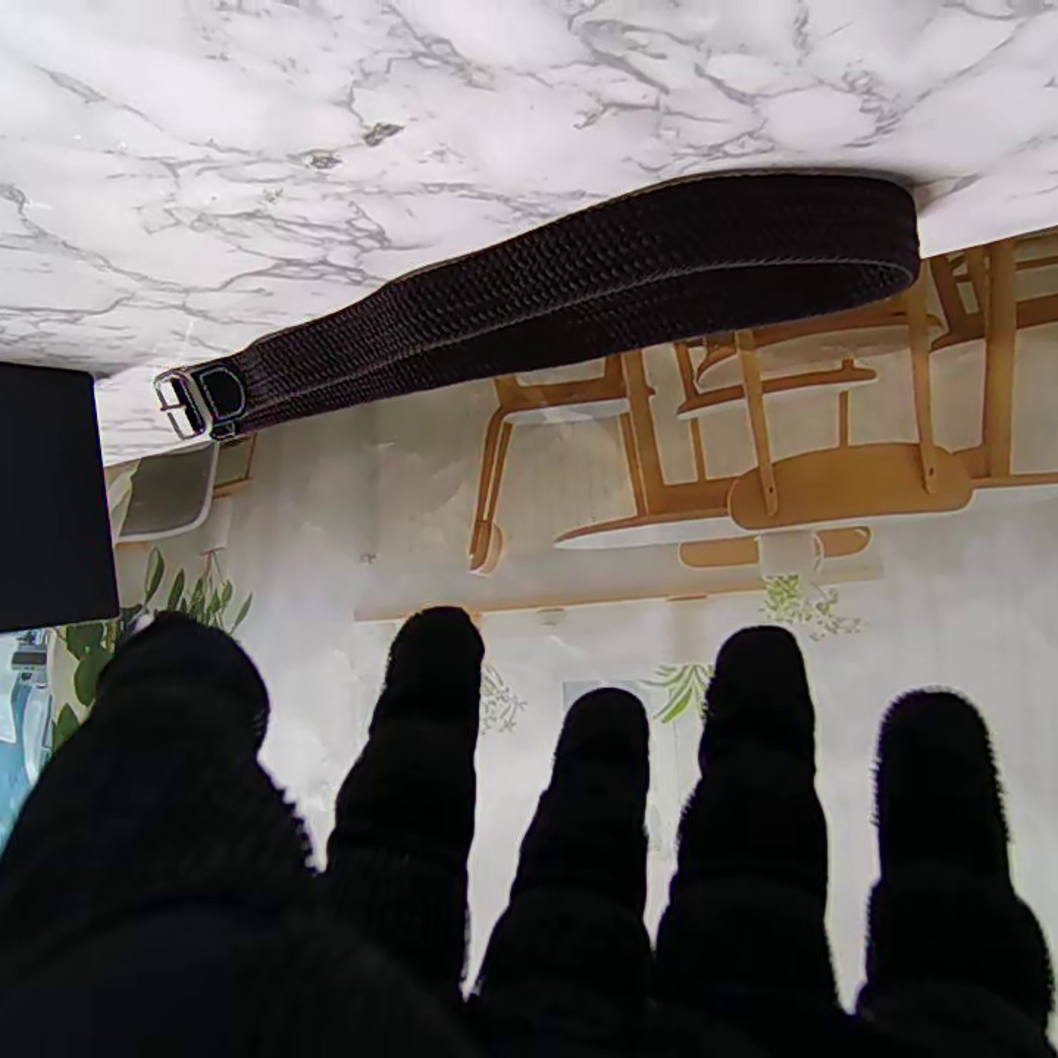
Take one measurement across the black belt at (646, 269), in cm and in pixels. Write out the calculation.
True size ≈ 37.4 cm
Opposite edges: (211, 360), (916, 213)
Size in pixels = √((916 − 211)² + (360 − 213)²) = 720 px
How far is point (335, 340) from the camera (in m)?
0.405
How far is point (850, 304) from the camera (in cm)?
35.6
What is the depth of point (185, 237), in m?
0.300
